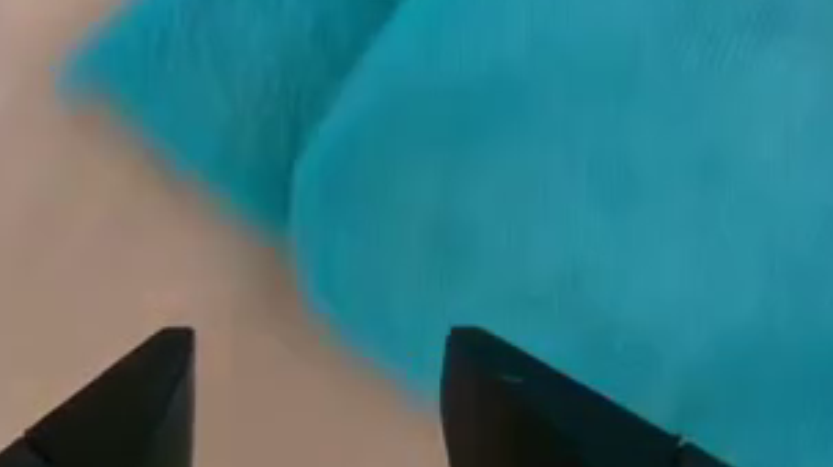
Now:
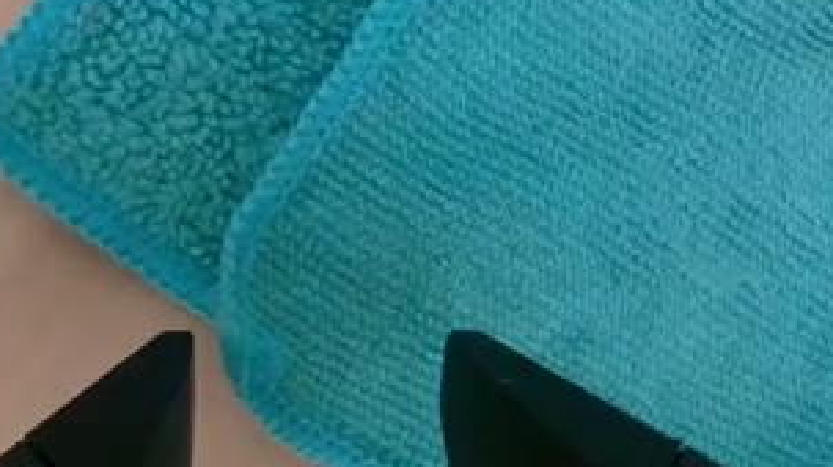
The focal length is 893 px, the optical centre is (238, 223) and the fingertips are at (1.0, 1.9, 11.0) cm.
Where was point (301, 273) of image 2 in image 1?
[354, 204]
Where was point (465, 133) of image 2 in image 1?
[486, 92]
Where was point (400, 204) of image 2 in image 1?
[432, 151]
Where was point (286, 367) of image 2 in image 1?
[342, 282]
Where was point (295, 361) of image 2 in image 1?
[350, 276]
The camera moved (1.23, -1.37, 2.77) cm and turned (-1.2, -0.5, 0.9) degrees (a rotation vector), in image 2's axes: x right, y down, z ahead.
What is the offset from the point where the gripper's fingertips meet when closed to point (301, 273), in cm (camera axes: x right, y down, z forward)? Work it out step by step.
In image 1: (354, 204)
Lens distortion: small
Without the rotation = (354, 204) rotated by (1.2, 0.5, -0.9) degrees = (362, 183)
Parallax in y = 183 − 273 = -90 px
Pixels from centre = 183 − 223 = -40 px
Depth = (focal length × move down − pixels from centre × move ahead) / parallax = (893 × (-1.37) − (-40) × 2.77) / (-90) = (-1223.41 − (-110.8)) / (-90) = -1112.61 / (-90) = 12.4 cm
Right of the camera = (x − centre x) × depth / focal length = (301 − 238) × 12.4 / 893 = 0.9 cm
Down from the camera = (y − centre y) × depth / focal length = (273 − 223) × 12.4 / 893 = 0.7 cm
From the fingertips = (right, down, depth) − fingertips = (0.9, 0.7, 12.4) − (1.0, 1.9, 11.0) = (-0.1, -1.2, 1.4) cm
Between the fingers? no
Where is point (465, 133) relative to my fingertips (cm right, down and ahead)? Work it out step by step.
In image 1: (486, 92)
Lens distortion: small
Without the rotation = (486, 92) rotated by (1.2, 0.5, -0.9) degrees = (493, 69)
Parallax in y = 69 − 133 = -64 px
Pixels from centre = 69 − 223 = -154 px
Depth = (focal length × move down − pixels from centre × move ahead) / parallax = (893 × (-1.37) − (-154) × 2.77) / (-64) = (-1223.41 − (-426.58)) / (-64) = -796.83 / (-64) = 12.5 cm
Right of the camera = (x − centre x) × depth / focal length = (465 − 238) × 12.5 / 893 = 3.2 cm
Down from the camera = (y − centre y) × depth / focal length = (133 − 223) × 12.5 / 893 = -1.3 cm
From the fingertips = (right, down, depth) − fingertips = (3.2, -1.3, 12.5) − (1.0, 1.9, 11.0) = (2.2, -3.2, 1.5) cm
Between the fingers? no
